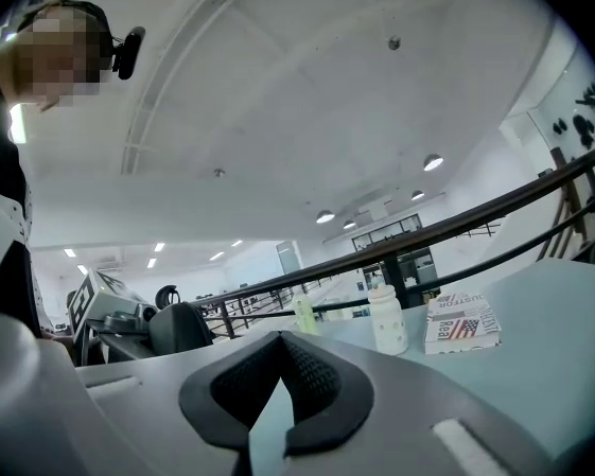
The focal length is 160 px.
Input: Is the point at column 389, row 130 nearer the camera than the point at column 369, row 180 is? Answer in JSON.
Output: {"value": true}
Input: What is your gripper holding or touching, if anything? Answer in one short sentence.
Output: My gripper isn't holding any object.
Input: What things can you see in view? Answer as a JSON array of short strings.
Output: ["white bottle", "yellow-green bottle", "box with a flag print", "table", "dark railing", "person wearing a headset", "ceiling lights"]
Input: For my depth test, please say which of the spot seen at column 177, row 330 and the point at column 252, row 131 is the farther object. Answer in JSON.
Output: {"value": "point at column 252, row 131"}
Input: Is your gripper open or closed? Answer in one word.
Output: Open
